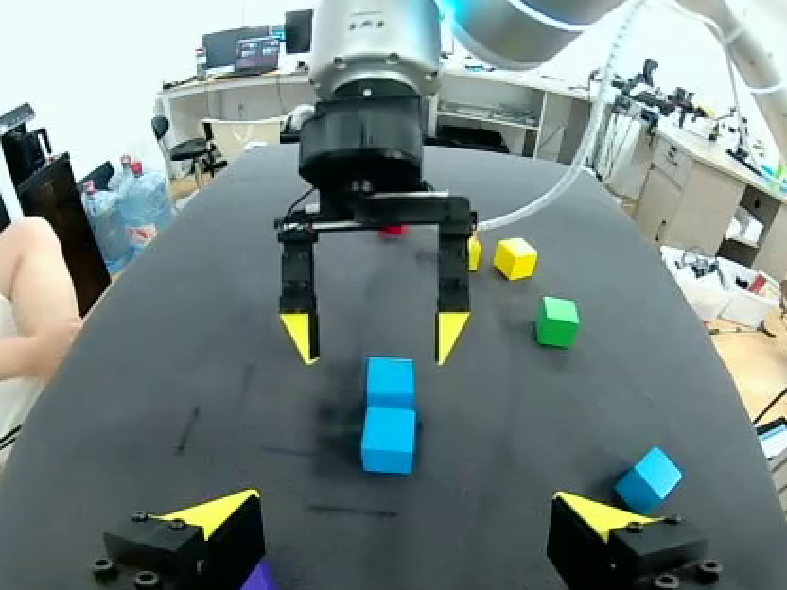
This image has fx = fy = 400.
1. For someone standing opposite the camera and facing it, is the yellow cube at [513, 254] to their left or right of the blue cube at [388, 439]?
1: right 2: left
2
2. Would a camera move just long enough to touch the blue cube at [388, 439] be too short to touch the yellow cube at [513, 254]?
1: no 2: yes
2
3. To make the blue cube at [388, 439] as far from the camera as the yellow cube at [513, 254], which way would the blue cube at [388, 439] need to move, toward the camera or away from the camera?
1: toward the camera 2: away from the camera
2
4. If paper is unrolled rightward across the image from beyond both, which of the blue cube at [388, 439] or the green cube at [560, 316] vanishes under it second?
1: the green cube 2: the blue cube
1
